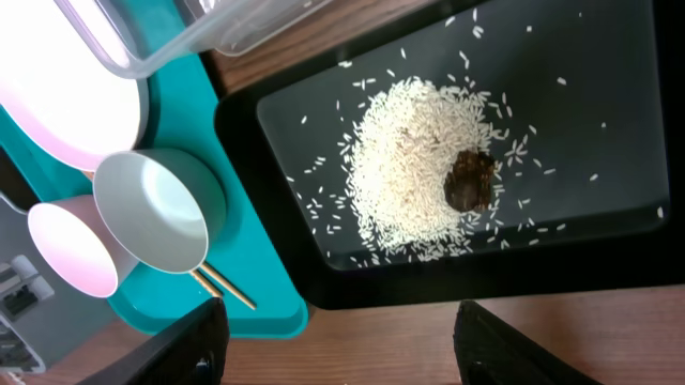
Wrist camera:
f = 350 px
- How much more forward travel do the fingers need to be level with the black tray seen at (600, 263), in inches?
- 4.4 in
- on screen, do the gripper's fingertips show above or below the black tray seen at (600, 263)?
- below
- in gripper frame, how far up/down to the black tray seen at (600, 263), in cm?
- down: 6.3 cm
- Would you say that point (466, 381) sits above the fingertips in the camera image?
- no
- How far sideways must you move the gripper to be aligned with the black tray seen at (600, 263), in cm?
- right: 16.8 cm
